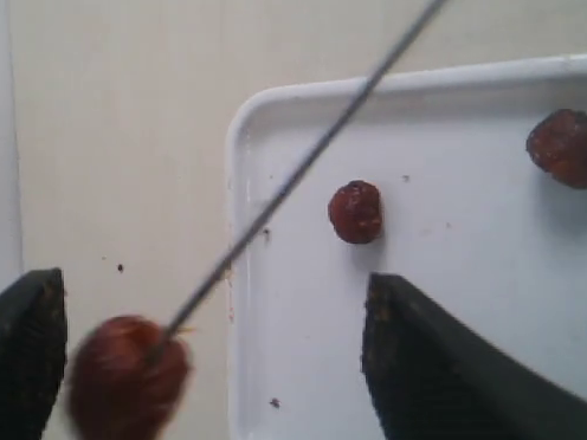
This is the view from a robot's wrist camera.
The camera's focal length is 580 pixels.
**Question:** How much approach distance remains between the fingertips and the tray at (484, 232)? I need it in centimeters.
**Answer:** 9.3 cm.

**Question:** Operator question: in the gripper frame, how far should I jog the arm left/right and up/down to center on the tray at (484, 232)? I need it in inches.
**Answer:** Right by 3.9 in, down by 1.2 in.

